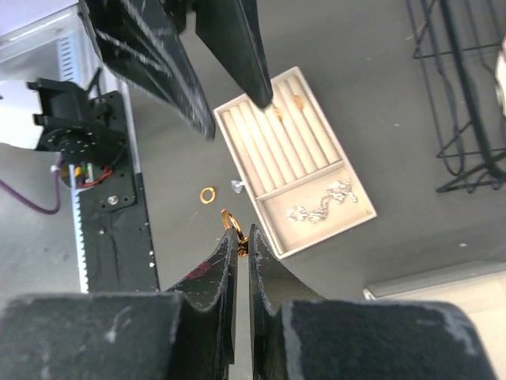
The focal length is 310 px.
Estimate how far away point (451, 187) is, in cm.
37.9
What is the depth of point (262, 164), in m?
0.428
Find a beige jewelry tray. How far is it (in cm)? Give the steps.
Location: (288, 156)
Edge pixels: (245, 186), (337, 140)
Size in the image = sqrt((337 - 245)^2 + (186 - 140)^2) = 103 px
Physical size ≈ 13.4 cm
Distance from the camera = focal length * physical size / size in the image = 310 * 13.4 / 103 = 40.3 cm
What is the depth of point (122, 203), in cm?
47.7
